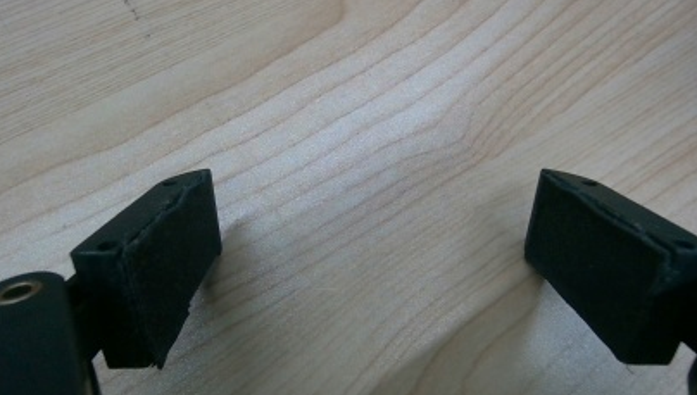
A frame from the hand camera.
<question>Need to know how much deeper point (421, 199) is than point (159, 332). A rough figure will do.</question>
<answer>4 cm</answer>
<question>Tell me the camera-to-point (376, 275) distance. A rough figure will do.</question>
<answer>10 cm</answer>
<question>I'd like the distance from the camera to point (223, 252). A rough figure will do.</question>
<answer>10 cm</answer>
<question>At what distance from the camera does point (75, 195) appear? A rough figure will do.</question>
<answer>11 cm</answer>
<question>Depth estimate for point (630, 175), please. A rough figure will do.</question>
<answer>11 cm</answer>
